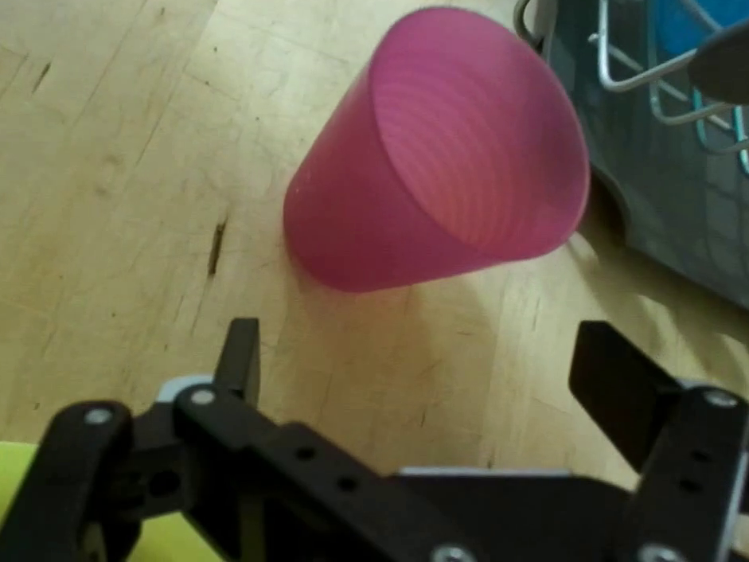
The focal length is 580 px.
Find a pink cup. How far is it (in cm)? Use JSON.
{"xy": [438, 189], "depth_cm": 22.4}
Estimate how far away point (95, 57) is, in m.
0.208
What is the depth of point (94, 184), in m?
0.196
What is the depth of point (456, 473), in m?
0.097
